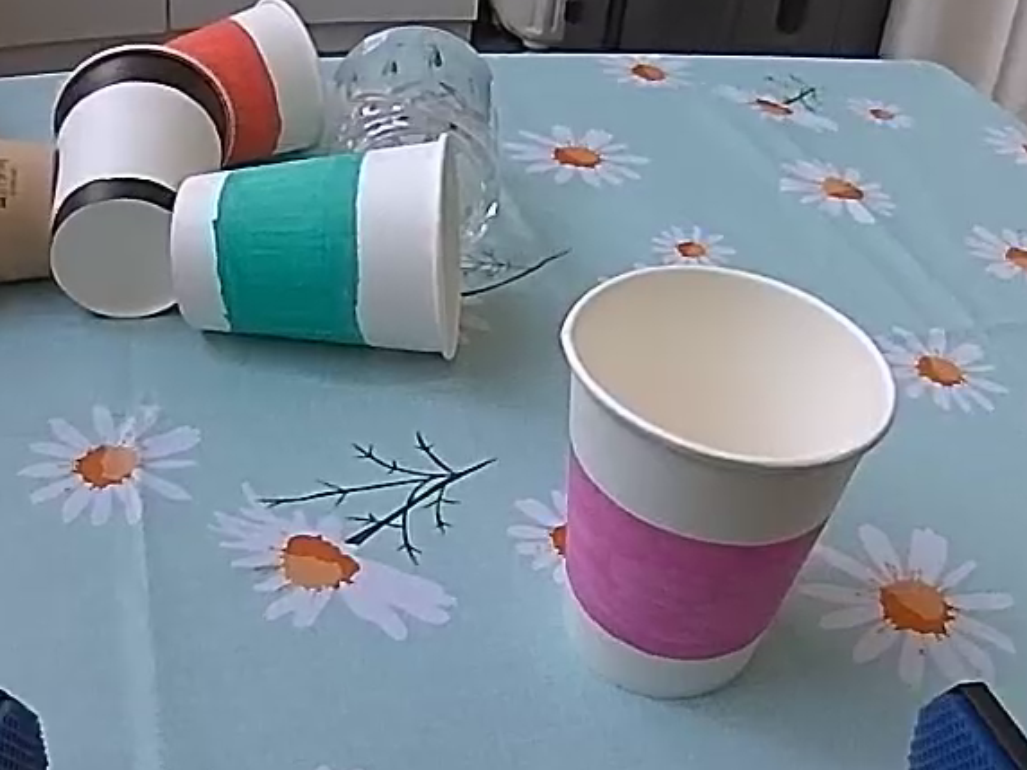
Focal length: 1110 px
If this photo were cut into a left photo and a right photo, which one, right or left, would the pink-banded paper cup mostly be missing from? Format: JSON -> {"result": "left"}
Would panning the wrist camera slightly left bring the pink-banded paper cup nearer the image centre? Format: JSON -> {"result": "no"}
